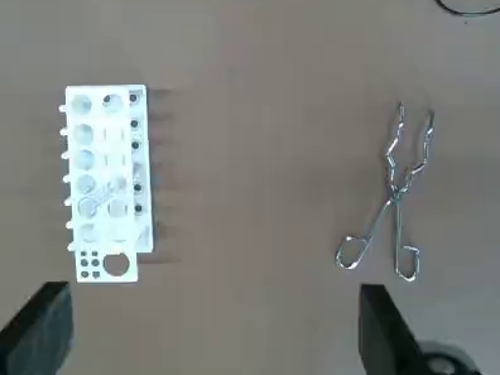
<question>Lateral offset direction of the white plastic tube rack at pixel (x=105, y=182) relative to the TCP: left or right?
(1) right
(2) left</question>
<answer>(2) left</answer>
<question>Along the tool's pointing axis, how far past the tip is the white plastic tube rack?
(1) 15.2 inches
(2) 9.1 inches</question>
<answer>(1) 15.2 inches</answer>
